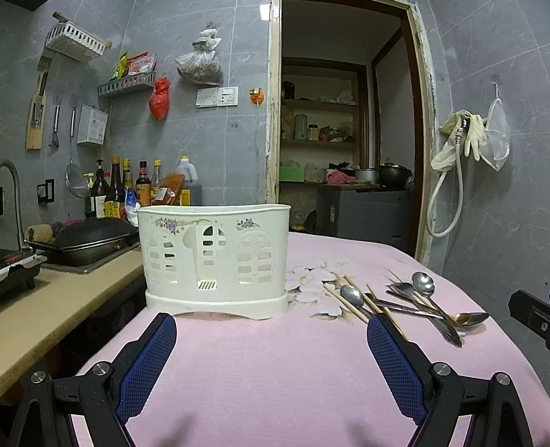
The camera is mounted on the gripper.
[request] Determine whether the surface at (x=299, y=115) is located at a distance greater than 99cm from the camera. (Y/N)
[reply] Y.
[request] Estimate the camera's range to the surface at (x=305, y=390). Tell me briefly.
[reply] About 16.8cm.
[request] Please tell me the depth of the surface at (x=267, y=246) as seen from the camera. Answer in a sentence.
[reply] The depth is 27.9cm.
